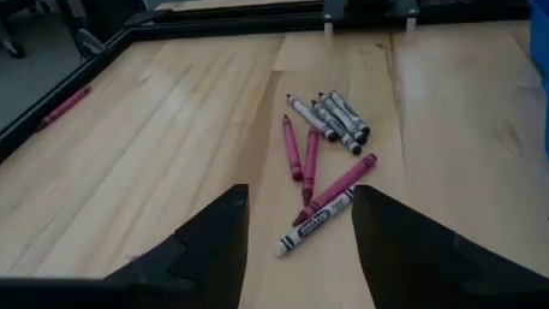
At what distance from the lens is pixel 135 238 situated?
0.937 ft

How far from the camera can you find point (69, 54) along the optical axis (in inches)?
112.15

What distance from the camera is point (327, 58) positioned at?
0.47 metres

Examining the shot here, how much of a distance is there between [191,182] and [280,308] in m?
0.14

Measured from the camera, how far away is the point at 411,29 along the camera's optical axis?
49.9cm

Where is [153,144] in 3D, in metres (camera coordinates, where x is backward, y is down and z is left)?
(-0.378, -0.010, 0.119)

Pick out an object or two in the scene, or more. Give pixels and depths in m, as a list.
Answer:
- unsorted crayons (310, 159): 0.320 m
- table (160, 159): 0.357 m

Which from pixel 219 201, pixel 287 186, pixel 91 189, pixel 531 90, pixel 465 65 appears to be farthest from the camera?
pixel 465 65

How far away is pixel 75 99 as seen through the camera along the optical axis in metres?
0.47

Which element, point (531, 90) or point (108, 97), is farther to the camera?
point (108, 97)

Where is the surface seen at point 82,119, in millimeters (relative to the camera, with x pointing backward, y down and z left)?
(-436, -40, 218)

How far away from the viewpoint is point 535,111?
0.34 m

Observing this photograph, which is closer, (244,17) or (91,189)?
(91,189)

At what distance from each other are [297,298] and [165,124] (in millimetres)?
243

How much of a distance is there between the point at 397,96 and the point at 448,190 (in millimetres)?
133

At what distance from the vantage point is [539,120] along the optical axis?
330 mm

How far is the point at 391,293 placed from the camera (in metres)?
0.08

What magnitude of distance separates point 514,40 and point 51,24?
3.99 metres
